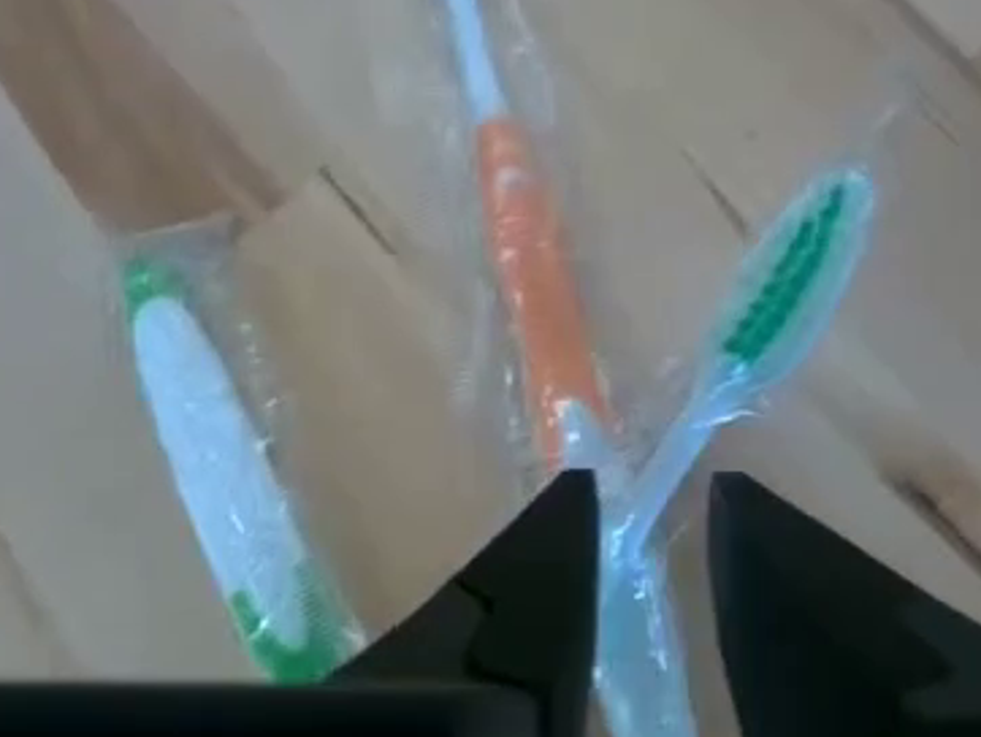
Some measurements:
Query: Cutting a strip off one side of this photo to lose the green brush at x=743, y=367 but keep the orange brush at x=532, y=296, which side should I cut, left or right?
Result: right
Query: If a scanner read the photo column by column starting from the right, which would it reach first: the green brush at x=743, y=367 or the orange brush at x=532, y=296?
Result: the green brush
